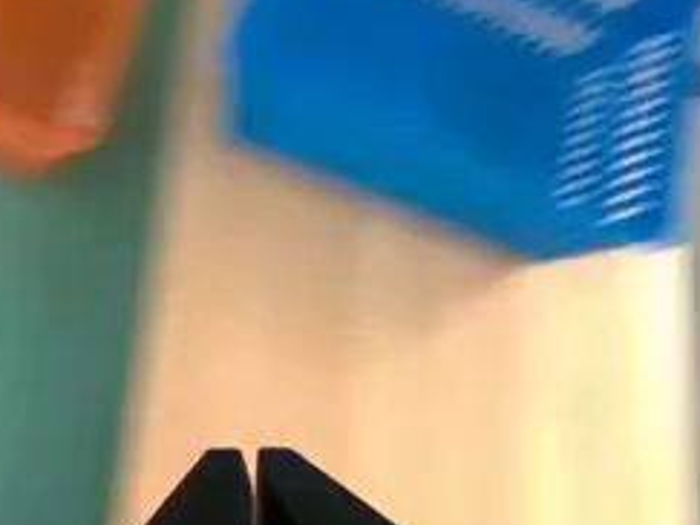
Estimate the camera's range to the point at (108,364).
Estimated at 12.7 in.
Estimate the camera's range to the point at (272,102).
Estimated at 11.5 in.
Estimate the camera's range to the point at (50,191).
Estimated at 13.2 in.
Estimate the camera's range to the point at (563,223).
Estimated at 12.5 in.
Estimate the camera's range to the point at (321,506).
Estimated at 3.4 in.
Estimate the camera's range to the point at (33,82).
Estimated at 13.6 in.
